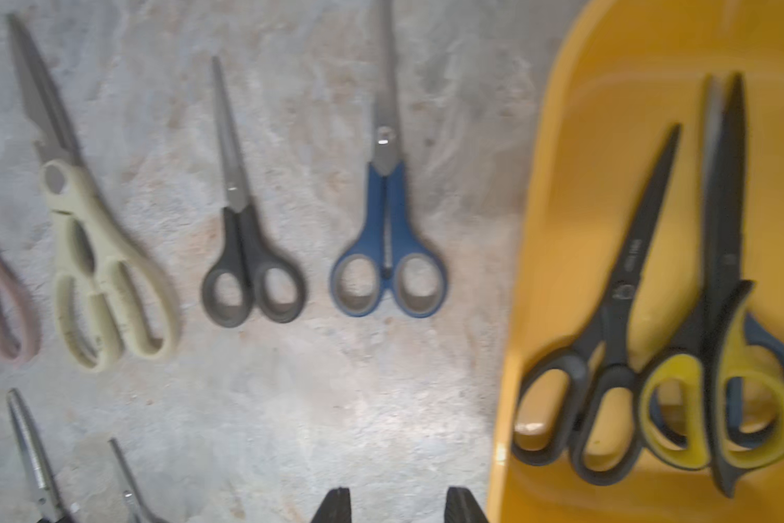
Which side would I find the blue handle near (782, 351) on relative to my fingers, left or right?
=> Right
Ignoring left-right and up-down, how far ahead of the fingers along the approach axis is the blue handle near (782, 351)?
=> About 8.4 cm
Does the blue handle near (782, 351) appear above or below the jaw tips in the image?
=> Above
